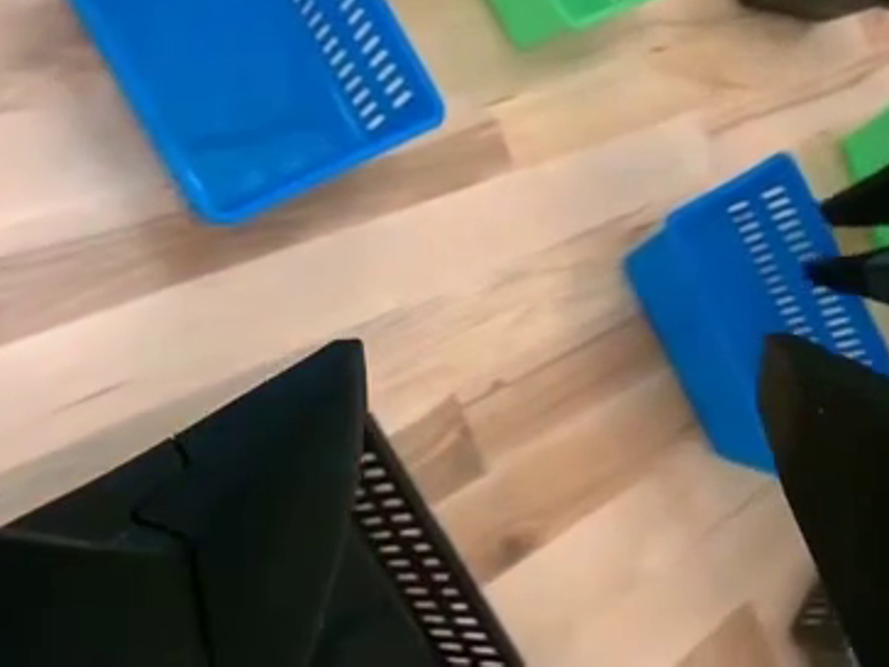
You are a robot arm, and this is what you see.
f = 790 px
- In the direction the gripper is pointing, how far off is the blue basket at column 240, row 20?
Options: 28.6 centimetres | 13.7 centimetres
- 28.6 centimetres
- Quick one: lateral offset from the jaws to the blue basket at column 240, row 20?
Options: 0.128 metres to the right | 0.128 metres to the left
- 0.128 metres to the left
